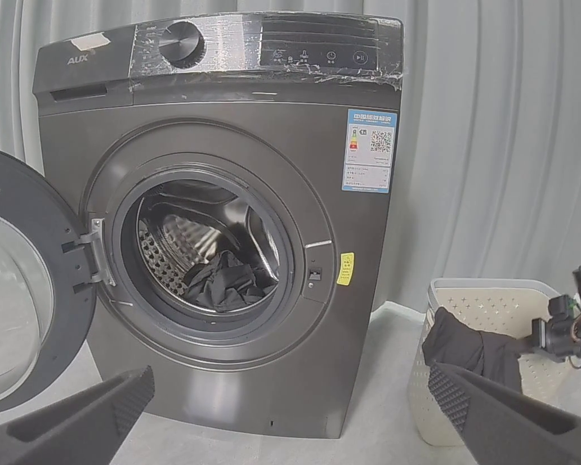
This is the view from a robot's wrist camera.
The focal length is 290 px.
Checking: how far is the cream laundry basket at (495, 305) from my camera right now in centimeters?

About 69.5cm

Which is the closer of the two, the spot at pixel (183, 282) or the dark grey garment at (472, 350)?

The dark grey garment at (472, 350)

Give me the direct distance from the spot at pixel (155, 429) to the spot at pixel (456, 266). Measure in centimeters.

About 114.8cm

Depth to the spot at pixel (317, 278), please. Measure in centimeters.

About 46.0cm

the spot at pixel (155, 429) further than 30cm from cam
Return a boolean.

True

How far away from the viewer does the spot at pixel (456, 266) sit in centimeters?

About 106.2cm

